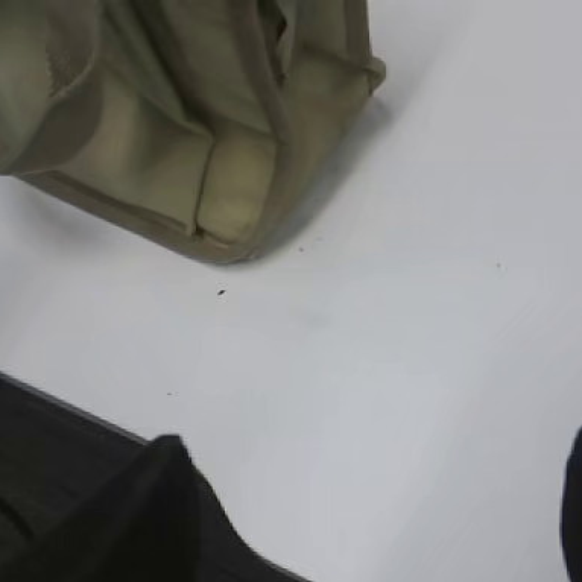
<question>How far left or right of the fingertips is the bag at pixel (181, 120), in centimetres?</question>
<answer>left: 8.5 cm</answer>
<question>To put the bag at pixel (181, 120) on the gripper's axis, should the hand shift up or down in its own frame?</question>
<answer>up</answer>
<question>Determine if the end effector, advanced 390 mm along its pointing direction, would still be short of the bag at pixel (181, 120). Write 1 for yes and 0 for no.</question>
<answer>0</answer>
